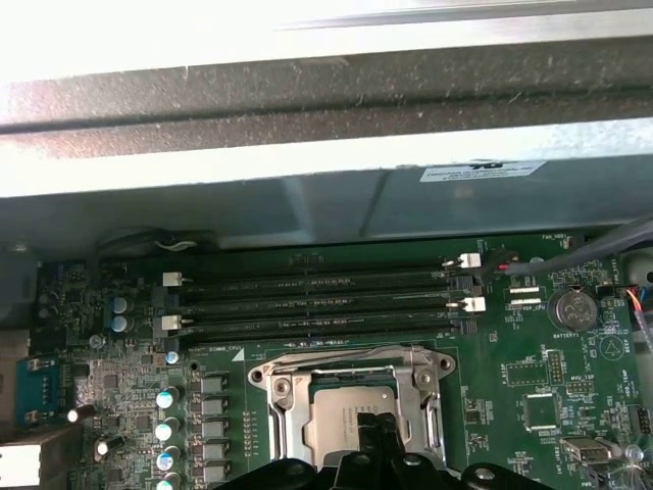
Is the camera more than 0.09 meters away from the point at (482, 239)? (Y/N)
Y
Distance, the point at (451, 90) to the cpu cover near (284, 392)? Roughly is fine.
Looks like 0.17 meters.
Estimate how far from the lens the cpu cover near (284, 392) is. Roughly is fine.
The depth is 0.19 meters.
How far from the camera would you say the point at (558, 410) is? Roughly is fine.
Estimated at 0.20 meters.
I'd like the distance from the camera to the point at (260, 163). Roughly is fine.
It's roughly 0.06 meters from the lens.
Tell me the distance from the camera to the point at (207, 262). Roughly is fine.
0.21 meters, roughly.
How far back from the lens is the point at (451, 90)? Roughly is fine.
Looks like 0.06 meters.
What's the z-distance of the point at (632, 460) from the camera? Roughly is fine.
Close to 0.19 meters.
